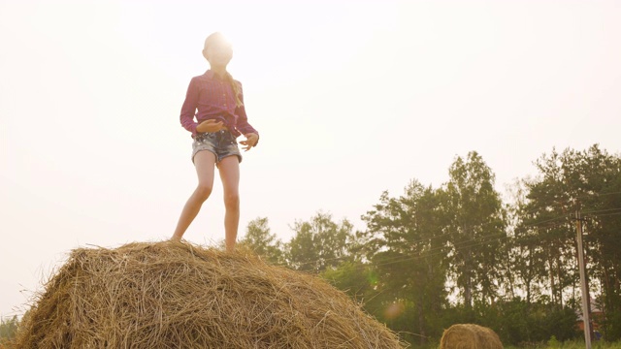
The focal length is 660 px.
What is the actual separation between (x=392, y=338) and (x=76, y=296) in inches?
77.5

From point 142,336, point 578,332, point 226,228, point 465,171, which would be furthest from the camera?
point 465,171

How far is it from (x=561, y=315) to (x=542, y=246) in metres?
5.28

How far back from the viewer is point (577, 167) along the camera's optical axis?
43750 millimetres

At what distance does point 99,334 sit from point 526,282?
45751 millimetres

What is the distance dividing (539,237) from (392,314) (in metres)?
11.1

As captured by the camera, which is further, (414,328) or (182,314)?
(414,328)

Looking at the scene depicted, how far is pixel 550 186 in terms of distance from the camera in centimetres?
4172

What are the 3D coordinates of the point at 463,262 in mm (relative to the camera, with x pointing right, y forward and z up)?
(10706, 46094, -6152)

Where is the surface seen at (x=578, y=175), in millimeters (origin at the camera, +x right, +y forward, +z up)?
(17533, 43000, -95)

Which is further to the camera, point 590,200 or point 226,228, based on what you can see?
point 590,200

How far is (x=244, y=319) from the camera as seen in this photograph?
3.55 metres

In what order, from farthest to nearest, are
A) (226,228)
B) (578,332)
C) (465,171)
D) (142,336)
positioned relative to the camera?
1. (465,171)
2. (578,332)
3. (226,228)
4. (142,336)

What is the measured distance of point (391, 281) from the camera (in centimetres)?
4506

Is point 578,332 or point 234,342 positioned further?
point 578,332

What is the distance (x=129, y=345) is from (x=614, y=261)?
42.4 meters

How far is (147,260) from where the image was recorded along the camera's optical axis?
12.6 feet

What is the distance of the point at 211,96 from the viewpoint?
5309mm

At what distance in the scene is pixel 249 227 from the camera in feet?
193

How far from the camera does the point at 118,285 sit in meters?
3.64

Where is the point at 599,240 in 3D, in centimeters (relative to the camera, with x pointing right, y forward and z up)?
(1804, 4112, -415)

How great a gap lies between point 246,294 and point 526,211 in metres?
41.0

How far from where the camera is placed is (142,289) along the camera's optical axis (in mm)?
3584
